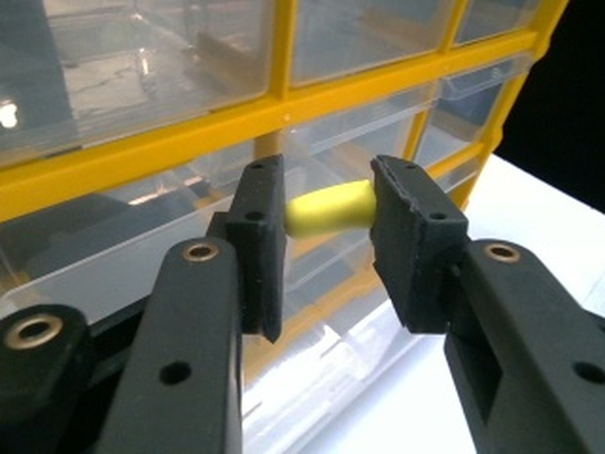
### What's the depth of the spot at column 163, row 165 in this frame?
~14.6 cm.

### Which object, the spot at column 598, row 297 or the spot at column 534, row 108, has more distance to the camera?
The spot at column 534, row 108.

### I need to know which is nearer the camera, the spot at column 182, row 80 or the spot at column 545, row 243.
The spot at column 182, row 80.

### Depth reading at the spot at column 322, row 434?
~28.1 cm.

